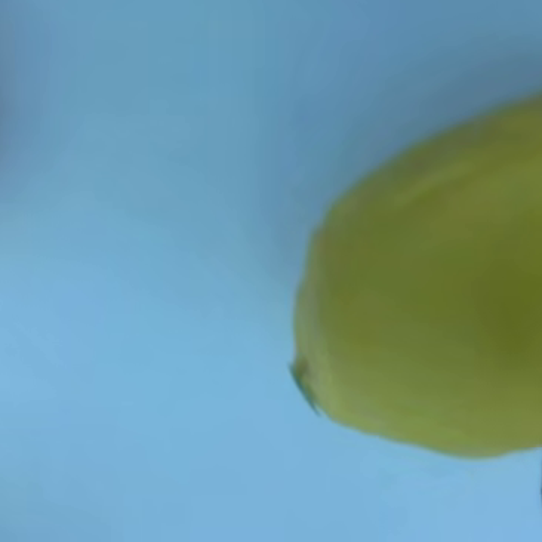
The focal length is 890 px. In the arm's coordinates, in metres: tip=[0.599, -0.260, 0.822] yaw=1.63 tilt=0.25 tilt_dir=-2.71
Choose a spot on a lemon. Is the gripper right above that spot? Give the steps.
Lemon: pixel (493, 261)
Where the gripper would land: (243, 266)
Error right in the image ≈ 0.041 m
Error up in the image ≈ 0.016 m
Image right, in the arm's axes = (cos(yaw), sin(yaw)) = (cos(1.63), sin(1.63)) = (-0.059, 0.998)
Image up, in the arm's axes = (-sin(yaw), cos(yaw)) = (-0.998, -0.059)
Move = error right × image right + error up × image up = 0.041 × (-0.059, 0.998) + 0.016 × (-0.998, -0.059) = (-0.018, 0.040) m
Target = tip + move = (0.599, -0.260) + (-0.018, 0.040) = (0.581, -0.220) m
Length of the move = √((-0.018)² + 0.040²) = 0.044 m
Lined up (within 0.02 m)? 0.044 ≥ 0.02, so no
